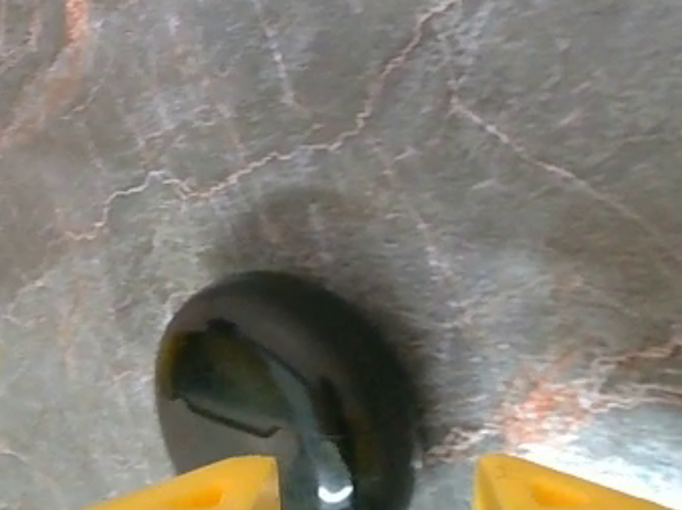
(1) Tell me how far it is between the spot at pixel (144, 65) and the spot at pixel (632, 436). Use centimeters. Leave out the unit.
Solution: 10.3
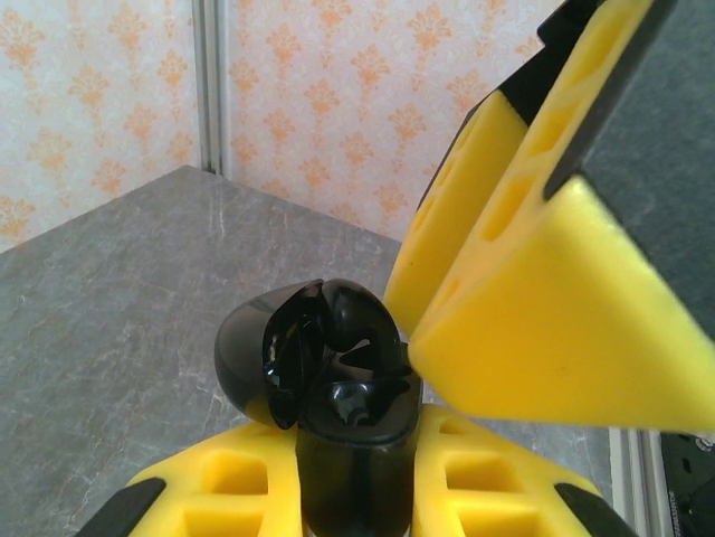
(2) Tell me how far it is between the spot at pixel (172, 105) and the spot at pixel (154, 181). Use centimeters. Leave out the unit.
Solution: 12.3
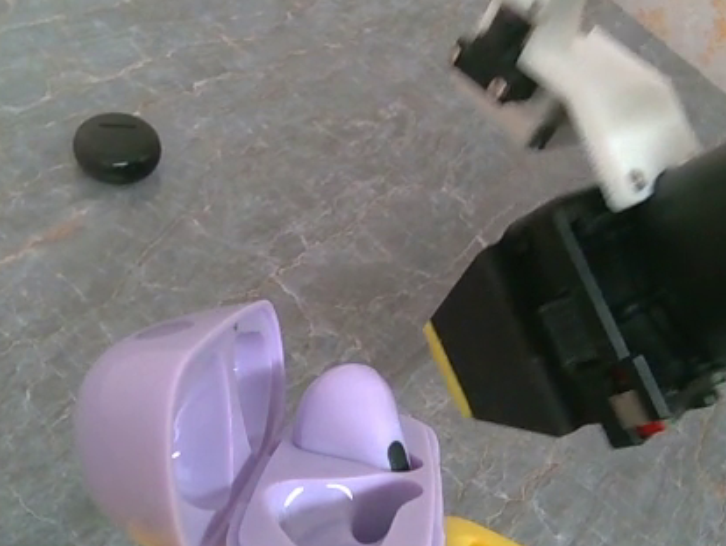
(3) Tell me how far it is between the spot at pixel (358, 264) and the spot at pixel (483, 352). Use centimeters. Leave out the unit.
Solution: 19.8
